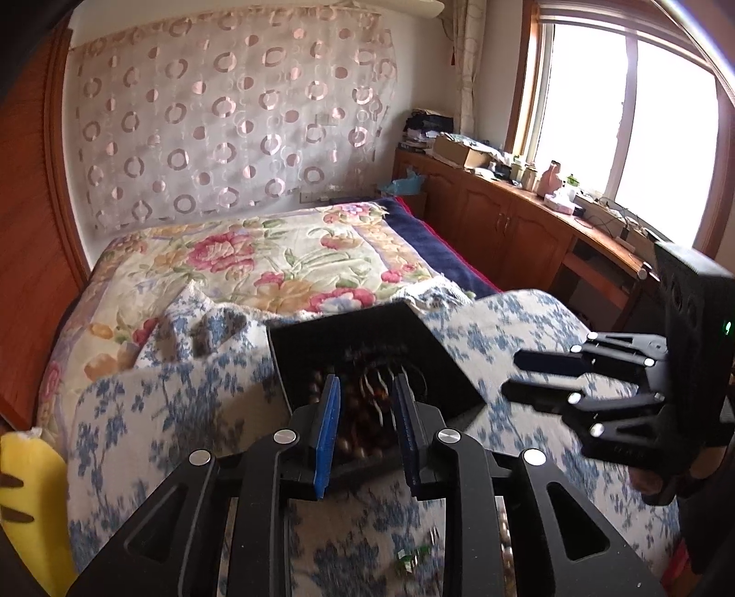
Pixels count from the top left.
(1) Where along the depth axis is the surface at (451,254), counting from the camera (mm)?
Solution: 1074 millimeters.
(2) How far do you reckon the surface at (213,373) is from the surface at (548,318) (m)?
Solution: 0.437 meters.
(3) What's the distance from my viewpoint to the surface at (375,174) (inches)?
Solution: 79.3 inches.
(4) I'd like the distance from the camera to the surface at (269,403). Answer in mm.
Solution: 226 millimeters.
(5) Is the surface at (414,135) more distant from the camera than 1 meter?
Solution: Yep.
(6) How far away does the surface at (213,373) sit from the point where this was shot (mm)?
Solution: 237 millimeters.
